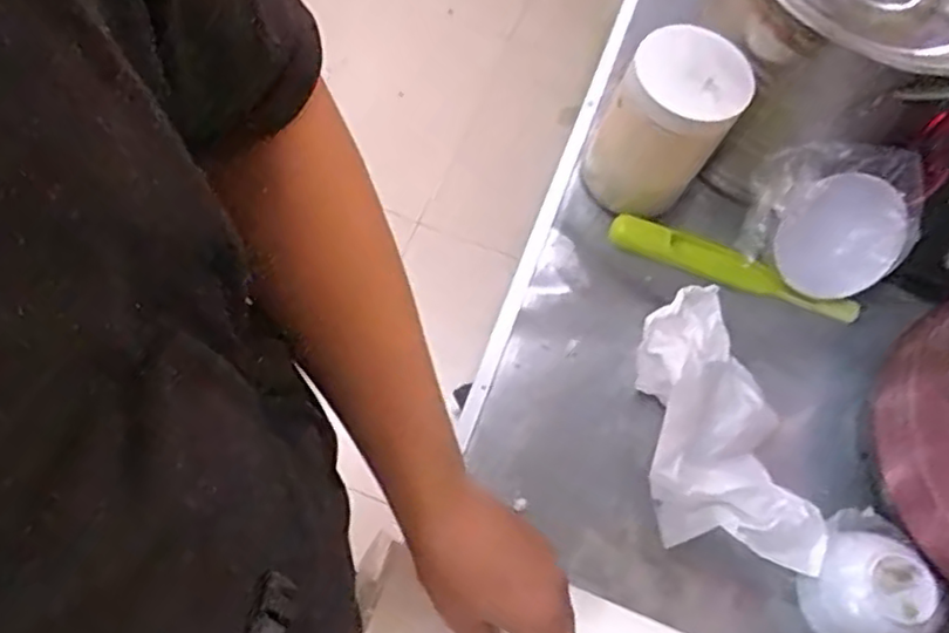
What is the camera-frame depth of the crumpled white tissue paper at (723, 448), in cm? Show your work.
Edge pixels: (679, 290), (812, 578)
Real size across the view ~ 22.3 cm
Size in the image = sqrt((812 - 679)**2 + (578 - 290)**2) = 317 px
Focal length ~ 760 px
Distance from the camera = focal length * real size / size in the image = 760 * 22.3 / 317 = 53.5 cm
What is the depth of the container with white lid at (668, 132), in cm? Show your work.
Edge pixels: (725, 37), (599, 206)
Real size across the view ~ 17.1 cm
Size in the image = sqrt((725 - 599)**2 + (206 - 37)**2) = 211 px
Distance from the camera = focal length * real size / size in the image = 760 * 17.1 / 211 = 61.6 cm
